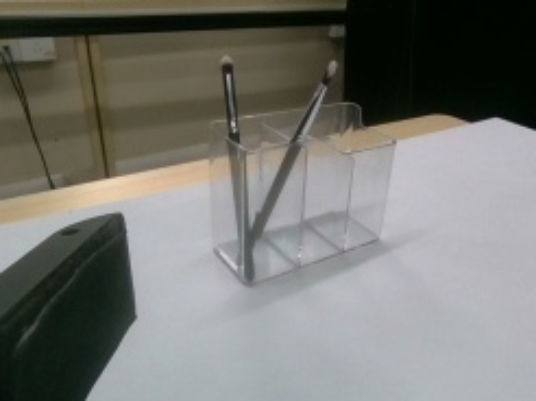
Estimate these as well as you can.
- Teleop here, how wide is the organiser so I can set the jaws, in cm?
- 13.2 cm
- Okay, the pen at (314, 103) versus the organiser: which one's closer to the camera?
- the pen
